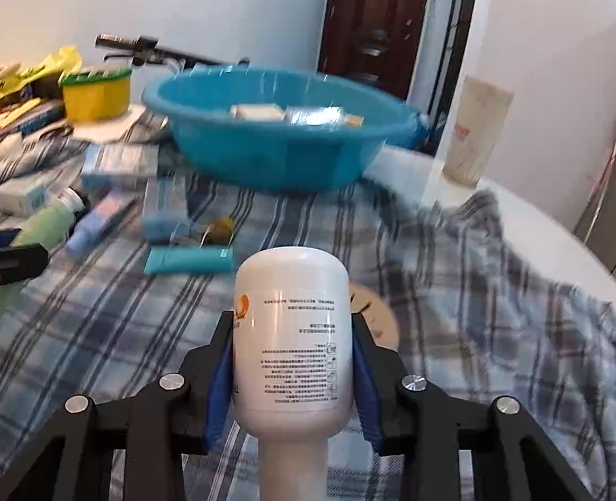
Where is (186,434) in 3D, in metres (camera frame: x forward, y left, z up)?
(0.061, 0.026, -0.042)

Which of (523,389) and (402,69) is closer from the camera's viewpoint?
(523,389)

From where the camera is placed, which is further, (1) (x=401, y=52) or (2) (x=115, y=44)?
(1) (x=401, y=52)

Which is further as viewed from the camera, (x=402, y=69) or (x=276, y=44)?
(x=402, y=69)

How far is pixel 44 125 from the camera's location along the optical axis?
452 millimetres

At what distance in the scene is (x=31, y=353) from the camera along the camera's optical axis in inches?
5.89

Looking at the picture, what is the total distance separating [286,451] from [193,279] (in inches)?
7.03

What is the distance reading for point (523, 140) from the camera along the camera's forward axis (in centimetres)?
131.1

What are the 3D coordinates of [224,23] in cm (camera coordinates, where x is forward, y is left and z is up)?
(133.4, 41.1, 116.2)

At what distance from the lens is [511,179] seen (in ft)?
4.763

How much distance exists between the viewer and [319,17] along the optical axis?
119.80 inches

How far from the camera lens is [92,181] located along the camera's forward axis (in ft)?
0.940

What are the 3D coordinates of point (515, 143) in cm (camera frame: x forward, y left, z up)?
(133.5, -105.5, 52.1)

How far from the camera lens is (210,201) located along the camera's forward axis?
0.324m

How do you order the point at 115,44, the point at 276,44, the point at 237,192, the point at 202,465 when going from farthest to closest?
the point at 276,44, the point at 115,44, the point at 237,192, the point at 202,465

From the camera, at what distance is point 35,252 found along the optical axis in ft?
0.411

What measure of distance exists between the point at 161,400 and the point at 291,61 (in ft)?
10.166

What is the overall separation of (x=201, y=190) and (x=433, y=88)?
122.45 inches

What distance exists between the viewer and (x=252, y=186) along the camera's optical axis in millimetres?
327

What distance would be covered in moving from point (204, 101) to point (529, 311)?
50.4 centimetres

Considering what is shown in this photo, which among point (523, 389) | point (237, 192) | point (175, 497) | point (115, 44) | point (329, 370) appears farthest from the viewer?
point (115, 44)

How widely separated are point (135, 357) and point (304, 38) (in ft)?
11.195

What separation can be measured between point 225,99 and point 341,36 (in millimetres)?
3798
